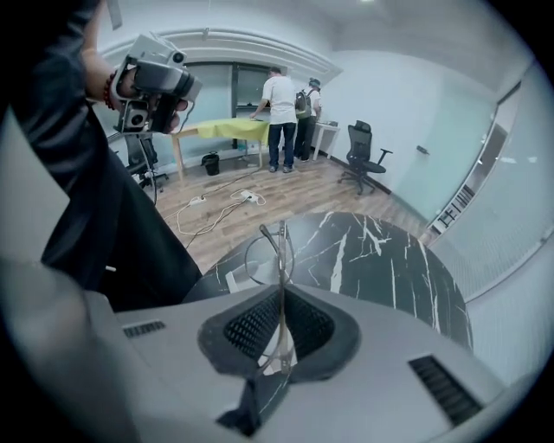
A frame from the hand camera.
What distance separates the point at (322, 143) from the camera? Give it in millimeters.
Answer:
~2812 mm
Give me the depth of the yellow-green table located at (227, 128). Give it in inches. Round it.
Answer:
~53 in
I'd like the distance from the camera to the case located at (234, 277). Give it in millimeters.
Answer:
~202 mm
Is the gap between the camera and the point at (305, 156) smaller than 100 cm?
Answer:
no
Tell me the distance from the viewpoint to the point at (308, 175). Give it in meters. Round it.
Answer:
~2.08 m
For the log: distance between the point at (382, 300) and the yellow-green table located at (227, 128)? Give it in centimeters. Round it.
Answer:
~194 cm
